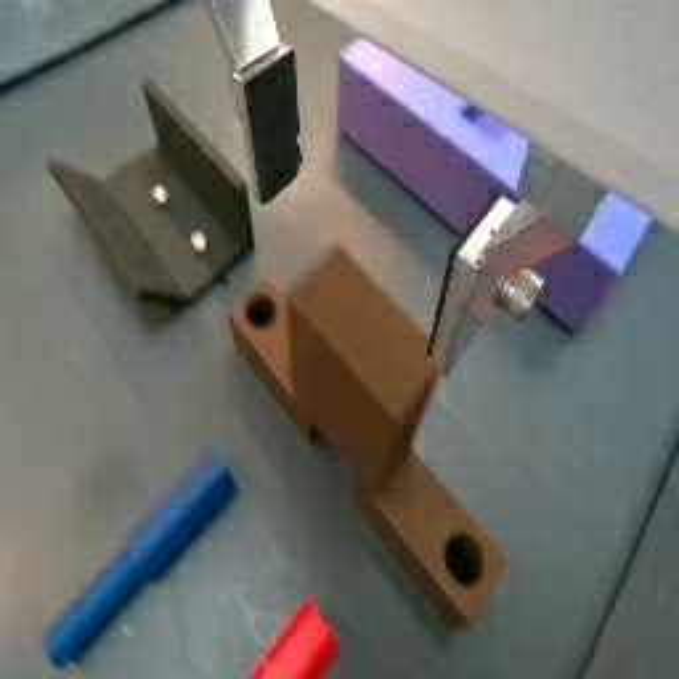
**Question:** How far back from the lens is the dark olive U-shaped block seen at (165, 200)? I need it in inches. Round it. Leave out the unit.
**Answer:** 12

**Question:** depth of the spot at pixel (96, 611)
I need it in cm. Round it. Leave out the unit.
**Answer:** 20

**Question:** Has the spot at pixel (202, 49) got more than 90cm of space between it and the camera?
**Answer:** no

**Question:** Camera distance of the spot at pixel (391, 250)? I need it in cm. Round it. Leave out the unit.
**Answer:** 31

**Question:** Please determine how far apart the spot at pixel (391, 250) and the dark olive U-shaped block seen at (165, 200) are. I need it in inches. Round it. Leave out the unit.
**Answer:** 7

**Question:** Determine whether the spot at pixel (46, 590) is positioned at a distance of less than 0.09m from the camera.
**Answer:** no

